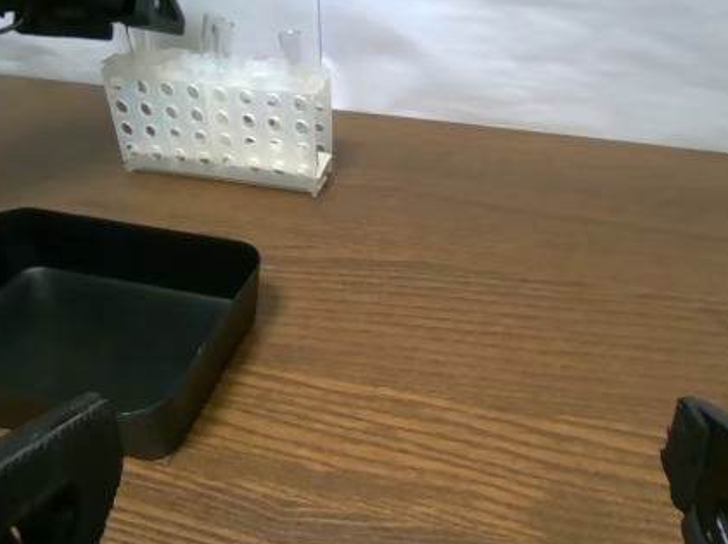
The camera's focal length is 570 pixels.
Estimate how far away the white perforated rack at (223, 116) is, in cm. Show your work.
True size: about 17.4 cm
Edges: (105, 85), (332, 114)
Size in pixels = sqrt((332 - 105)^2 + (114 - 85)^2) = 229 px
Distance = focal length * true size / size in pixels = 570 * 17.4 / 229 = 43.3 cm
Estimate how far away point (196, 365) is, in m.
0.264
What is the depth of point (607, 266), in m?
0.407
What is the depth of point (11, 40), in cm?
65.3
